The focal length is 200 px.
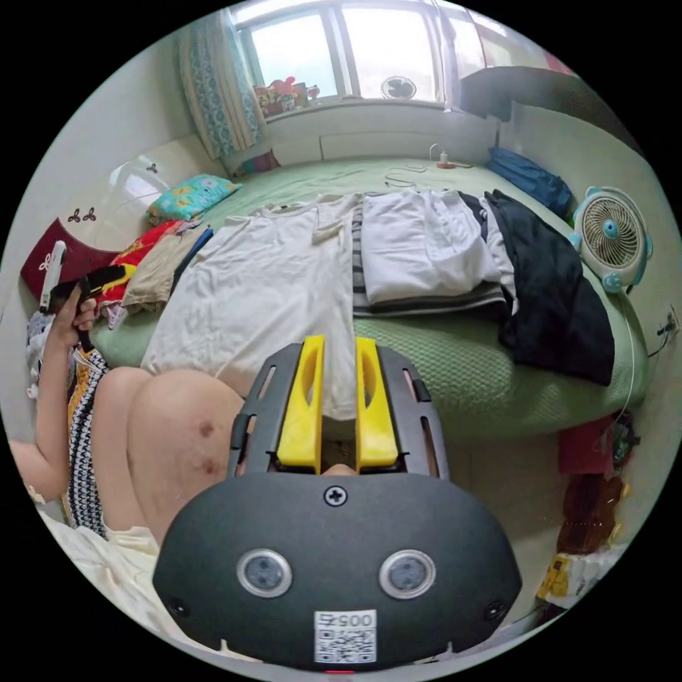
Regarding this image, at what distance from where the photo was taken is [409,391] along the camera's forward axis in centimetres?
8.0

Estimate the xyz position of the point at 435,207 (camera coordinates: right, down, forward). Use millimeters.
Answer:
(162, -238, 277)

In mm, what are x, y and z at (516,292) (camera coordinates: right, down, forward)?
(227, -68, 194)

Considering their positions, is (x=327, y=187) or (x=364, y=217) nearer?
(x=364, y=217)

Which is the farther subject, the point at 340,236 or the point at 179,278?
the point at 179,278

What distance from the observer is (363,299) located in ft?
0.860

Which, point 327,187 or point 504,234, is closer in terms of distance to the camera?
point 504,234

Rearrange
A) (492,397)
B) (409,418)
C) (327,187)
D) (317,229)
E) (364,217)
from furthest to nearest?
(327,187)
(317,229)
(364,217)
(492,397)
(409,418)

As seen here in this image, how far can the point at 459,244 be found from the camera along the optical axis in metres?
0.221

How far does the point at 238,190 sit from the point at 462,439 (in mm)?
1432

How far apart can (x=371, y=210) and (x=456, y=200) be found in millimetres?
169

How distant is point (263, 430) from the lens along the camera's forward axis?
65 mm

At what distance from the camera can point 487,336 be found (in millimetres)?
209

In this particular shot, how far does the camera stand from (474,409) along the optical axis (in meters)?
0.195

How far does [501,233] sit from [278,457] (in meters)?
0.387

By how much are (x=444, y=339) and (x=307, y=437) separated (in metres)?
0.205

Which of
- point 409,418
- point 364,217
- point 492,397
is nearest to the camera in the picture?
point 409,418

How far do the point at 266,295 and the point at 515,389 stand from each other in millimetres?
391

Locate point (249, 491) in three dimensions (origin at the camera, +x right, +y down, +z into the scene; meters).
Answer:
(-0.026, 0.041, 0.043)

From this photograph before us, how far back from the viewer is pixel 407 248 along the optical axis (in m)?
0.259

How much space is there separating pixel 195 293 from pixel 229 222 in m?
0.307

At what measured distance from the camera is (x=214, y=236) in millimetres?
460

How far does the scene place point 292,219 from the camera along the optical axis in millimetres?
452
